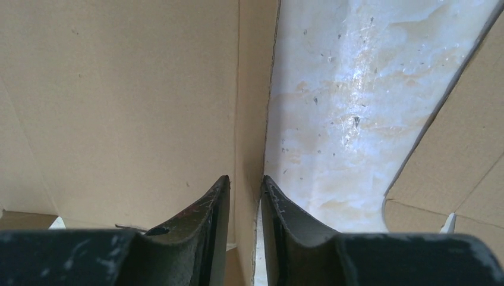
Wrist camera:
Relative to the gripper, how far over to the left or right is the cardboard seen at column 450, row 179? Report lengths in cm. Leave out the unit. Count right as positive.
+13.8
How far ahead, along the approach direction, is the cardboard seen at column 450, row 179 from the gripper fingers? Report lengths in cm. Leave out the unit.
1.2
